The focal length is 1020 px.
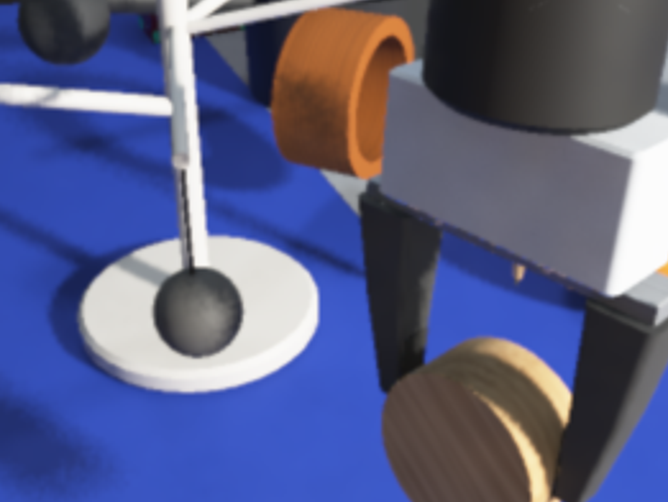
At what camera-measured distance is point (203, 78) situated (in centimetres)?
85.1

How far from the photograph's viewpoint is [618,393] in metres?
0.26

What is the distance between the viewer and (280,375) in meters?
0.53

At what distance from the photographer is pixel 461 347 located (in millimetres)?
315

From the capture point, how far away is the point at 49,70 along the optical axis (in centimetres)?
87.0

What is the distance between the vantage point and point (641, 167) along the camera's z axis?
232 millimetres

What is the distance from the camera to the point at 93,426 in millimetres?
493

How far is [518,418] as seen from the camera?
11.34 inches

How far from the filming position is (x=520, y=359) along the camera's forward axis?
304 mm

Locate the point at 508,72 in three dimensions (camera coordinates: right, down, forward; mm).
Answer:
(39, -40, 230)
